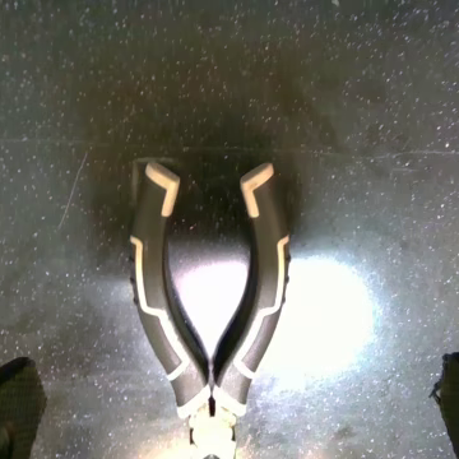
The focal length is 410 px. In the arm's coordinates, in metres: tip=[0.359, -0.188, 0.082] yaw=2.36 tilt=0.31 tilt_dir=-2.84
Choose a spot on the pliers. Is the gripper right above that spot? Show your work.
Pliers: pixel (269, 287)
Spot straight below the gripper: (216, 288)
Offset right in the image ≈ 0.018 m
Offset up in the image ≈ 0.006 m
Image right, in the arm's axes = (cos(yaw), sin(yaw)) = (cos(2.36), sin(2.36)) = (-0.710, 0.704)
Image up, in the arm's axes = (-sin(yaw), cos(yaw)) = (-0.704, -0.710)
Move = offset right × image right + offset up × image up = 0.018 × (-0.710, 0.704) + 0.006 × (-0.704, -0.710) = (-0.017, 0.008) m
Target = tip + move = (0.359, -0.188) + (-0.017, 0.008) = (0.342, -0.180) m
Length of the move = √((-0.017)² + 0.008²) = 0.019 m
Lined up (within 0.02 m)? 0.019 < 0.02, so yes
